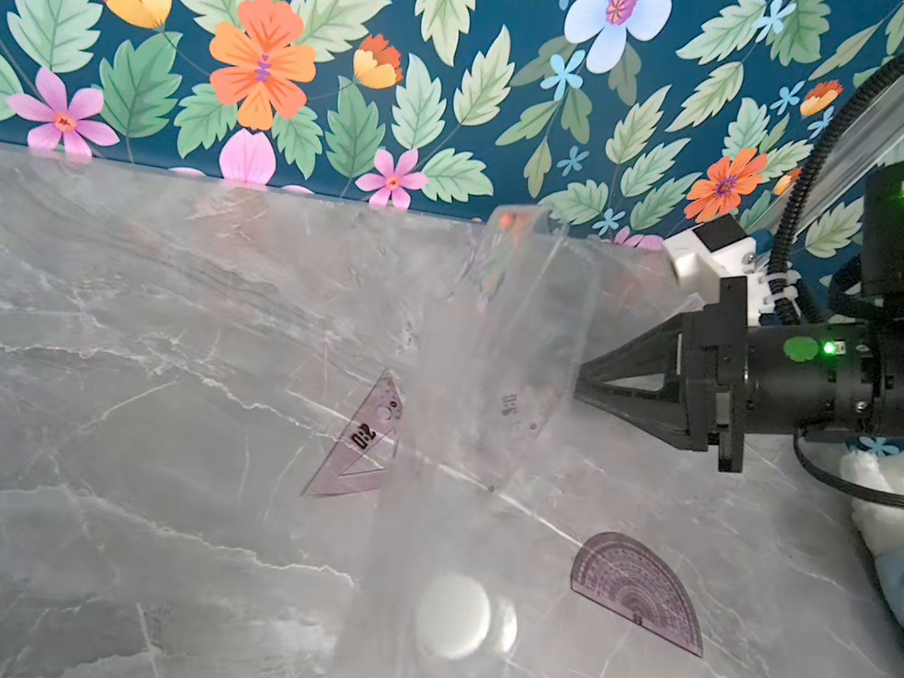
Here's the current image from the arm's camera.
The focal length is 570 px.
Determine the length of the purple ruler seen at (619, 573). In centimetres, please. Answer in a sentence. Measured end to end, the purple ruler seen at (619, 573) is approximately 9.3 cm.
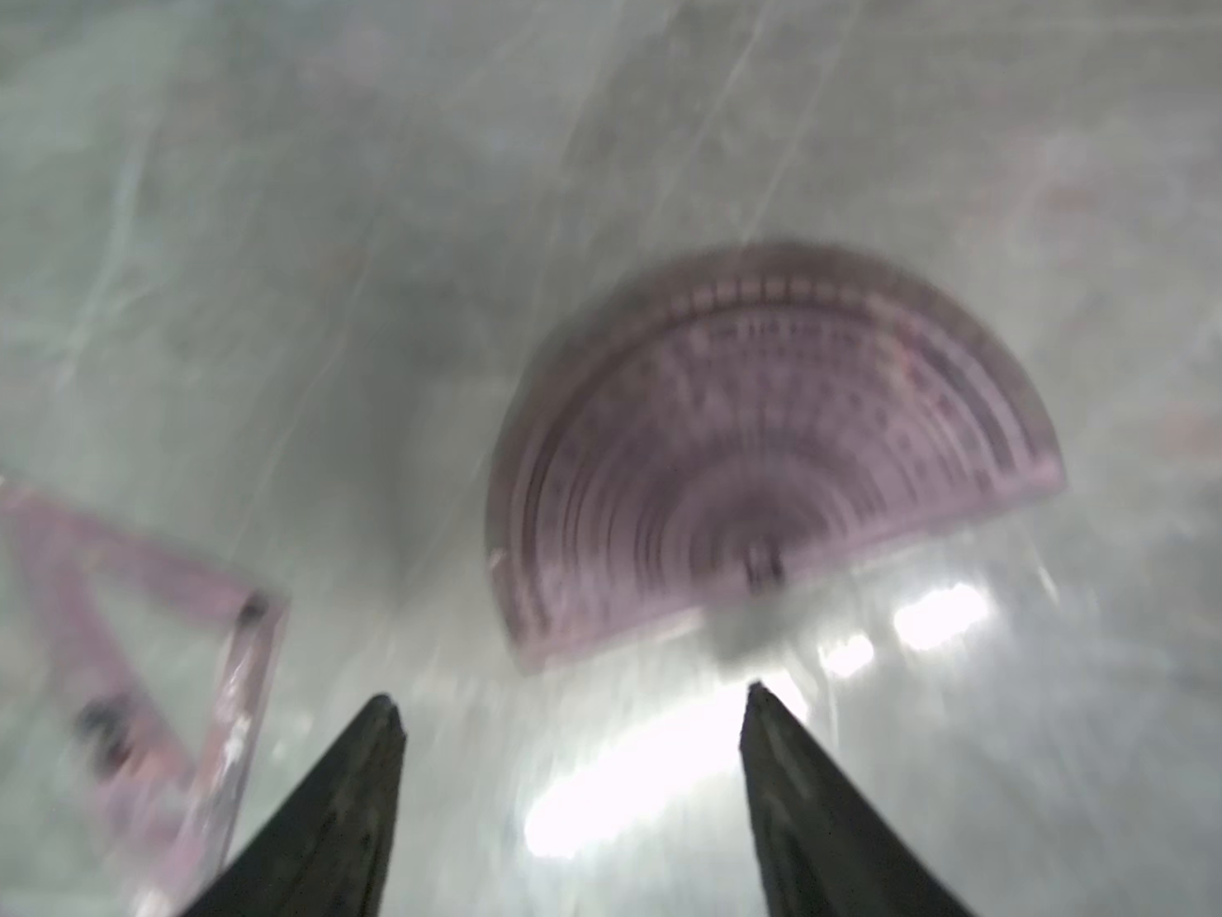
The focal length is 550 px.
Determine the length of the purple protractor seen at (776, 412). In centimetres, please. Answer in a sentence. Measured end to end, the purple protractor seen at (776, 412) is approximately 9.4 cm.
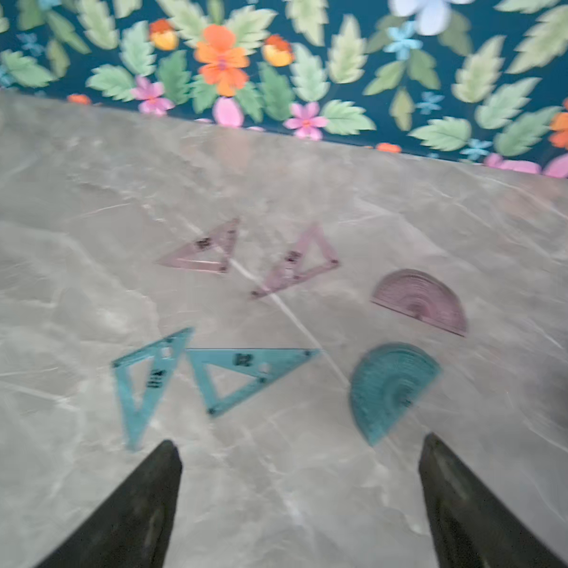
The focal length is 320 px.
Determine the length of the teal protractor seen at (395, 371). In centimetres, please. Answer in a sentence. Measured end to end, the teal protractor seen at (395, 371) is approximately 9.1 cm.
